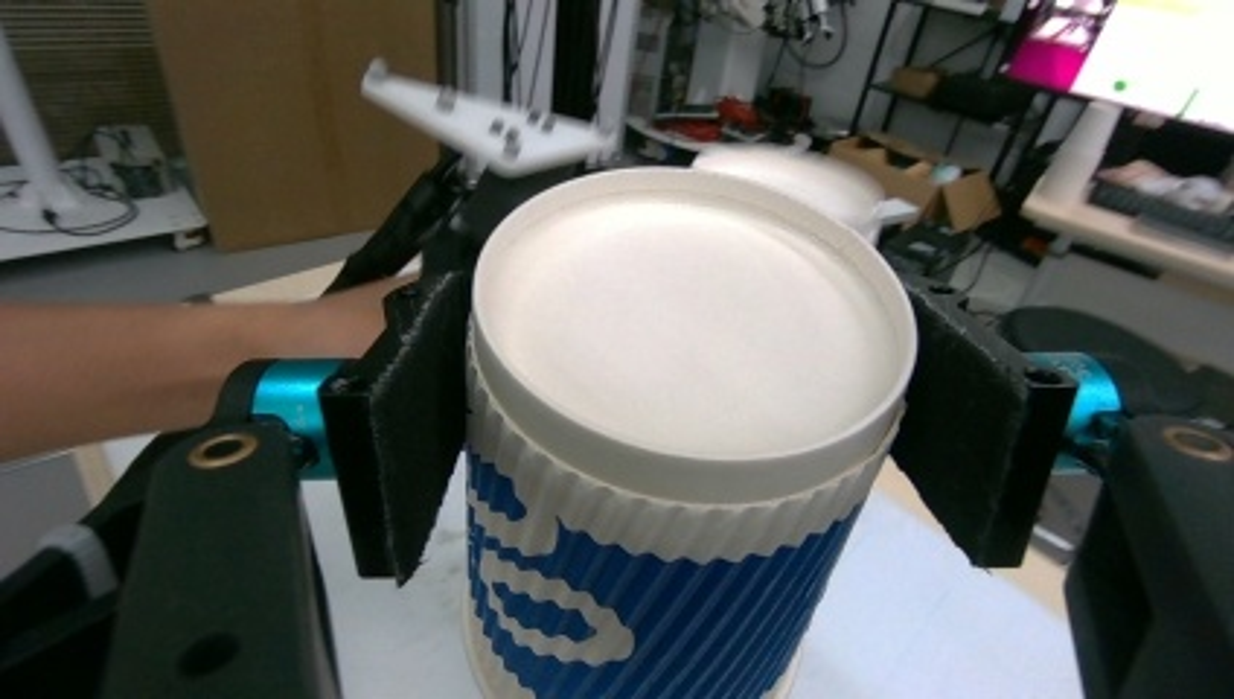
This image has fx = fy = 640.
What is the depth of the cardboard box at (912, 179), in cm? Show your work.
True span ≈ 73.3 cm
Opposite edges: (830, 149), (999, 212)
Span in pixels = sqrt((999 - 830)^2 + (212 - 149)^2) = 180 px
Distance from the camera = focal length * true span / span in pixels = 640 * 73.3 / 180 = 260.6 cm
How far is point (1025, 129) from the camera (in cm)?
263.9
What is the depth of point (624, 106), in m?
2.778
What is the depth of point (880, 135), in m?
3.043
